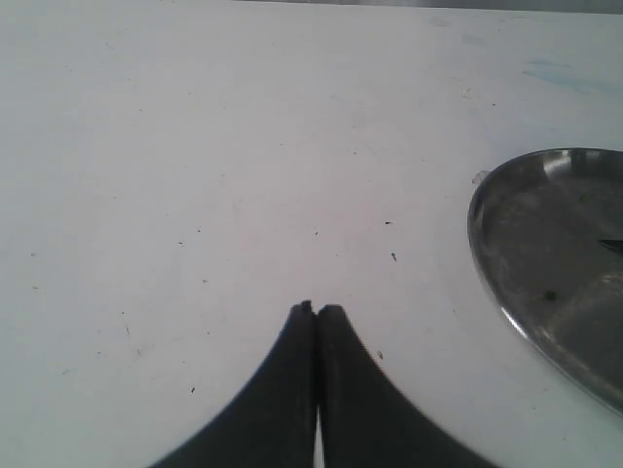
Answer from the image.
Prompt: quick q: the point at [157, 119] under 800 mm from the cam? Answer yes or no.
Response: yes

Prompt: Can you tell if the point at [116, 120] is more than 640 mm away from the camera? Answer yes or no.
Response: no

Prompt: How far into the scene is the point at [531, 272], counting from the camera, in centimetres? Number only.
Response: 32.0

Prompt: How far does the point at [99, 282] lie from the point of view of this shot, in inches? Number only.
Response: 11.3

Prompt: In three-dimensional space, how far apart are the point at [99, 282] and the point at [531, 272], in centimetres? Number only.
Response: 27.4

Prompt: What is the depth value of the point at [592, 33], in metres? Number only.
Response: 0.637

